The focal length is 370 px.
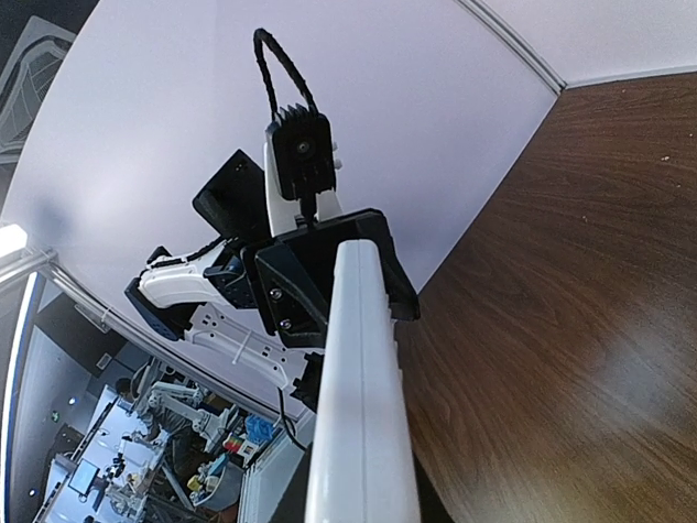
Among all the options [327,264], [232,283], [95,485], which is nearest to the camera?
[327,264]

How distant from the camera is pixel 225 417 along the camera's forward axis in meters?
1.378

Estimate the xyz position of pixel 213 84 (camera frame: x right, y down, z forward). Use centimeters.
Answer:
(-26.4, -34.3, 63.8)

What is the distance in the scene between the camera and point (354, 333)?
8.6 cm

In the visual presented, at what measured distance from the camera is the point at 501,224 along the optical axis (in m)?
0.608

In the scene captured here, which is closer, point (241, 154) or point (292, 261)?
point (292, 261)

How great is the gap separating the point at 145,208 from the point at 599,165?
0.818 m

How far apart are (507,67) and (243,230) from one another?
2.261 feet

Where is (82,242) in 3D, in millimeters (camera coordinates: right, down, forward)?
(-595, -41, 688)

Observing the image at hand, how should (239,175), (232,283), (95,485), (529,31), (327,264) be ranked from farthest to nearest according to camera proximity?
(95,485)
(529,31)
(232,283)
(239,175)
(327,264)

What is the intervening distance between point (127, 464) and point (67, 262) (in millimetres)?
3262

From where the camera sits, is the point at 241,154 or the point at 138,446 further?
the point at 138,446

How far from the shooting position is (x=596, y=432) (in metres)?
0.263

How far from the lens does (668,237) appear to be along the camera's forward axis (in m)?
0.291

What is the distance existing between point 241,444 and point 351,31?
3.506ft

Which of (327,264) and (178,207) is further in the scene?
(178,207)

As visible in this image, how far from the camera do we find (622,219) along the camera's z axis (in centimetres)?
36.4

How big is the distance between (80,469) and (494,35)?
4.068m

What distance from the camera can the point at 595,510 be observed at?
8.45 inches

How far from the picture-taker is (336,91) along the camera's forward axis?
66.4cm

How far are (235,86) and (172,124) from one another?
146mm

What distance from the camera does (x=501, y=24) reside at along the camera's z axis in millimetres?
637

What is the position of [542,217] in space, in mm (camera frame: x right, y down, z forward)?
(296, -67, 516)
